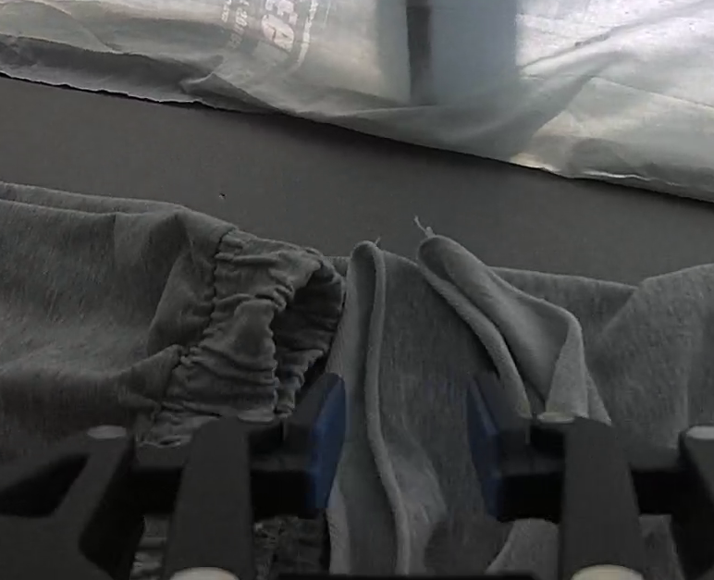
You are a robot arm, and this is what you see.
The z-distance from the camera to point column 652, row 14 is 29 centimetres.
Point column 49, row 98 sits 49 centimetres from the camera.
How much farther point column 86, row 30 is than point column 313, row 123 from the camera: 11 centimetres.
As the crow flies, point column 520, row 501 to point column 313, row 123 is 34 centimetres.
